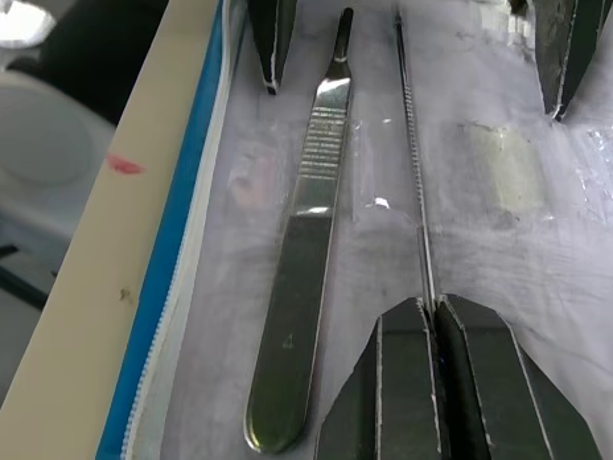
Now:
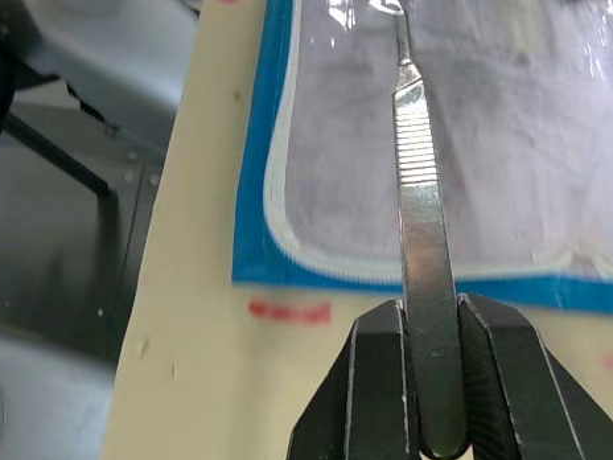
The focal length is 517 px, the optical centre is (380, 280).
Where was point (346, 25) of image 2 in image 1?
[270, 198]
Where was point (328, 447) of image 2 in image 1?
on the gripper
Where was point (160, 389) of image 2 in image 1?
out of view
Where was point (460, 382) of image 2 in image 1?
on the gripper
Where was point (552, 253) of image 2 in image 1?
out of view
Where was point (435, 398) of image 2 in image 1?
on the gripper
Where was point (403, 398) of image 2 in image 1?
on the gripper
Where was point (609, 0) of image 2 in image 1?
out of view
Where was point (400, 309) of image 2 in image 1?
on the gripper
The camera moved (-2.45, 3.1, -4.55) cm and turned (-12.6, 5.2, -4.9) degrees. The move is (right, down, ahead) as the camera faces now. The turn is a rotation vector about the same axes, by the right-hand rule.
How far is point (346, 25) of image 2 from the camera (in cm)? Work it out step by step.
In image 1: (270, 198)
Lens distortion: small
Without the rotation = (270, 198) rotated by (12.6, -5.2, 4.9) degrees = (224, 59)
Disparity in x = 224 - 346 = -122 px
Pixels from centre = 224 - 380 = -156 px
Depth = (focal length * move right - pixels from centre * move ahead) / disparity = (517 * (-2.45) - (-156) * (-4.55)) / (-122) = (-1266.65 - 709.8) / (-122) = -1976.45 / (-122) = 16.2 cm
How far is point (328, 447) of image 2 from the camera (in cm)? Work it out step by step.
In image 1: it moves with the camera, so can't triangulate
Estimated depth ~ 6.3 cm
